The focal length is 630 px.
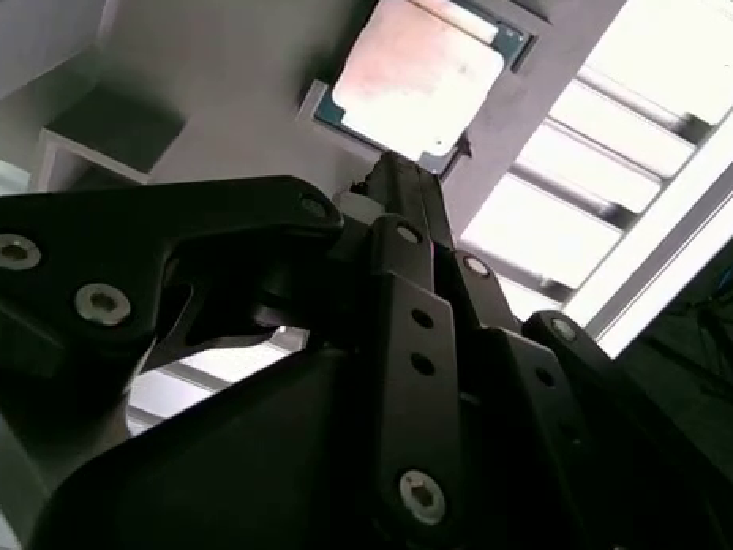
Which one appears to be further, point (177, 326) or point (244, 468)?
point (177, 326)

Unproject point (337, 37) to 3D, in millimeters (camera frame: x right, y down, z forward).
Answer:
(-9, -77, 197)

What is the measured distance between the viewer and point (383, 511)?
63 millimetres

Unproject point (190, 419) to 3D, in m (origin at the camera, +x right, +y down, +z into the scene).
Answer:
(-0.020, 0.016, 0.072)

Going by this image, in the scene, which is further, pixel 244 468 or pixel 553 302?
pixel 553 302

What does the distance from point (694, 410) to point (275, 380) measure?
1547 millimetres

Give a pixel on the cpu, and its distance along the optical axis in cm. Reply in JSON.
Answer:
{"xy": [417, 73], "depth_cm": 18.7}

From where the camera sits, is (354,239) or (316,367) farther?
(354,239)

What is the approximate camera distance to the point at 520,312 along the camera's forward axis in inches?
10.46

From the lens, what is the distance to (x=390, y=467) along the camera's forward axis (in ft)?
0.224

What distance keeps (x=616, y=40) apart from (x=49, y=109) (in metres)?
0.195

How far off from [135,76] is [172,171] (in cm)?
3.6

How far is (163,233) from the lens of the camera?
0.092 meters

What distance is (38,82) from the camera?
0.210m

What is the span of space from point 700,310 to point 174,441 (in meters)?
1.295

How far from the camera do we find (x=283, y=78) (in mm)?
205

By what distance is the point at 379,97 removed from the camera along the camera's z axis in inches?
7.58

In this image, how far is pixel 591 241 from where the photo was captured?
244 mm
